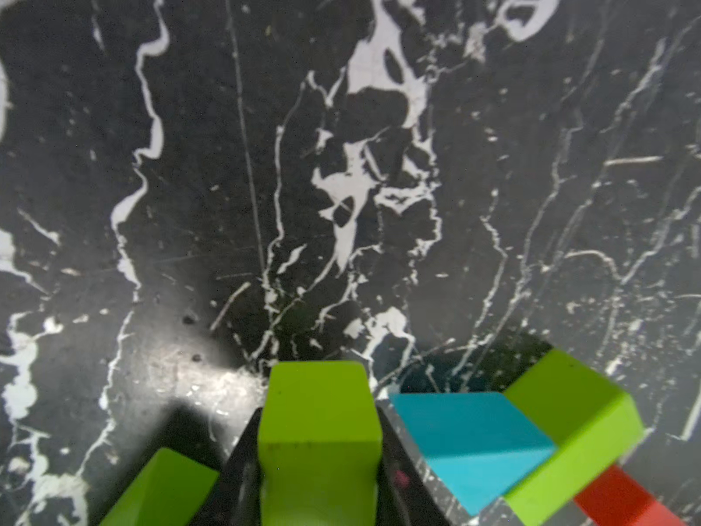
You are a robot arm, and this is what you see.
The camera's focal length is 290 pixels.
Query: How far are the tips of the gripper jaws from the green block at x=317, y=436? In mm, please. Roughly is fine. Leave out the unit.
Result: 31
